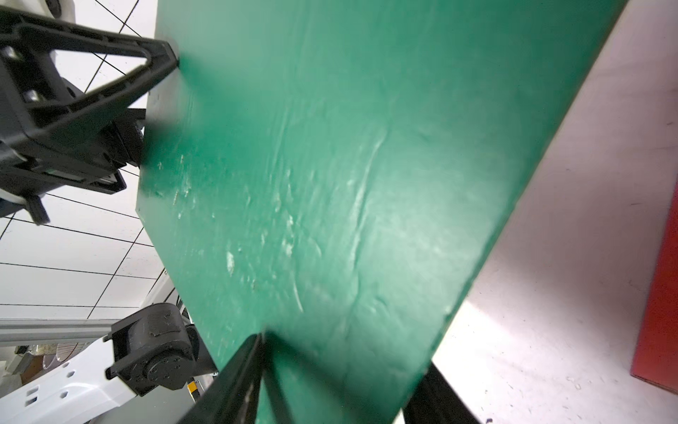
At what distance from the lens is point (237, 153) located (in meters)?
0.098

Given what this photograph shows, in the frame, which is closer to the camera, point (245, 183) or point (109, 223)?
point (245, 183)

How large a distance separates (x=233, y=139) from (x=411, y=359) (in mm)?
95

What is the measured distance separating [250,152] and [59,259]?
0.680m

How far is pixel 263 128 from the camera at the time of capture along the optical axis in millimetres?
83

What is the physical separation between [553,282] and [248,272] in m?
0.257

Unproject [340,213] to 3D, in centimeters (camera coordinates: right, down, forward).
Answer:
(0.2, 0.1, 6.2)

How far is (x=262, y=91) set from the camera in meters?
0.082

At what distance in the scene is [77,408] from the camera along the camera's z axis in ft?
0.797

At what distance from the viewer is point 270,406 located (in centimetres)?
8.9

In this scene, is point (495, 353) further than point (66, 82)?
Yes

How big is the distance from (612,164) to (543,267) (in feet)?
0.347

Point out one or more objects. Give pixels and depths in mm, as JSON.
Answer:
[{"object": "green box", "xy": [330, 165], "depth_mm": 63}]

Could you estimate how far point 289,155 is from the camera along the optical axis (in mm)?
74

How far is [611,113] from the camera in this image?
0.736 ft

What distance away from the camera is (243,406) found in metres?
0.076

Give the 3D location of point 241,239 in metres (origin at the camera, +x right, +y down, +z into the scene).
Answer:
(-0.038, 0.011, 0.100)

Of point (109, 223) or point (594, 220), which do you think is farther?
point (109, 223)
